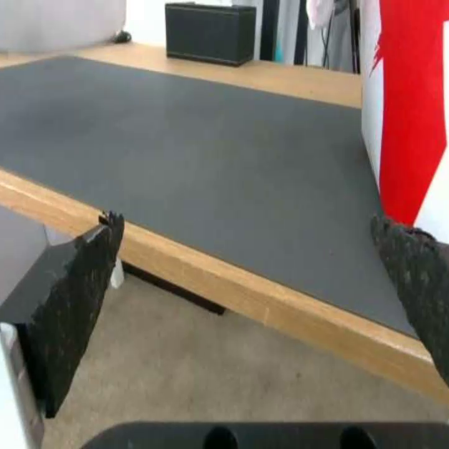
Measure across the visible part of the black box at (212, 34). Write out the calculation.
True size: about 22.4 cm
Opposite edges: (167, 31), (254, 37)
Size in the image = sqrt((254 - 167)^2 + (37 - 31)^2) = 87 px
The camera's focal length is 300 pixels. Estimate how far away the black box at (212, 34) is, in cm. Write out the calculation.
Depth = focal length * true size / size in the image = 300 * 22.4 / 87 = 77.2 cm
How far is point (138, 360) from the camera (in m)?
1.146
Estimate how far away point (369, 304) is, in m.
0.237
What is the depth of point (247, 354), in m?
1.175
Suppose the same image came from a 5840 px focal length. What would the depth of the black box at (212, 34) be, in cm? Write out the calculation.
Depth = focal length * true size / size in the image = 5840 * 22.4 / 87 = 1503.6 cm
